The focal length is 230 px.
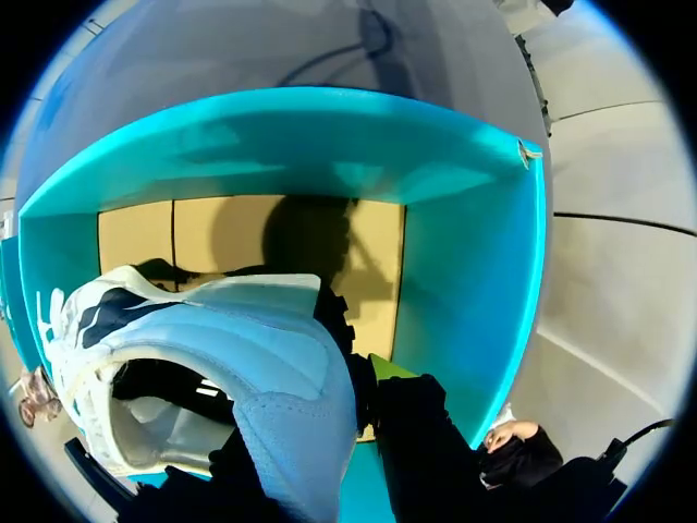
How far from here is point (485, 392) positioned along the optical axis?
77 millimetres

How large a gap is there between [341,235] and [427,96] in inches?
6.74

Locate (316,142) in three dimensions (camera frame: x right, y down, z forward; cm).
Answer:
(-1.1, -4.4, 7.2)

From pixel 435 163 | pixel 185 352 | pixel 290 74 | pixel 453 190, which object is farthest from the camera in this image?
pixel 290 74

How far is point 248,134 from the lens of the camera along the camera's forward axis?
0.201 feet

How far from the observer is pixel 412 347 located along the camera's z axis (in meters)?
0.168

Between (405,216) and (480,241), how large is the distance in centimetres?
10.4

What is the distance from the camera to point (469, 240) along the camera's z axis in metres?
0.099

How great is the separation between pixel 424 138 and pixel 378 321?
0.554ft

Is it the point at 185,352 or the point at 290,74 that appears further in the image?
the point at 290,74

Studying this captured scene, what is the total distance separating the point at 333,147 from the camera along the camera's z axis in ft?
0.251

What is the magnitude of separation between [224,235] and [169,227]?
0.065 metres

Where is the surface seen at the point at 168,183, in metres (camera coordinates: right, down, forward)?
(-0.113, -0.053, 0.106)

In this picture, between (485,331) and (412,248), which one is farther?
(412,248)

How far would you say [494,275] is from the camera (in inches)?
3.15

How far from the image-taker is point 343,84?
0.548 ft

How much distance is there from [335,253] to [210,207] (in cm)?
11.8

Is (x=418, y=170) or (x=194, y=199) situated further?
(x=194, y=199)

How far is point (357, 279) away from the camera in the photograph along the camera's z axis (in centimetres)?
19.5

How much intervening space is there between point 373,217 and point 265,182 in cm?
9.2

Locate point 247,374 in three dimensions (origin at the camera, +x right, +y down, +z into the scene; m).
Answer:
(-0.027, 0.029, 0.054)

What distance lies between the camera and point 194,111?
0.043 m

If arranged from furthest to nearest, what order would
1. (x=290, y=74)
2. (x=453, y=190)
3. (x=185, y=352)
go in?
(x=290, y=74)
(x=453, y=190)
(x=185, y=352)
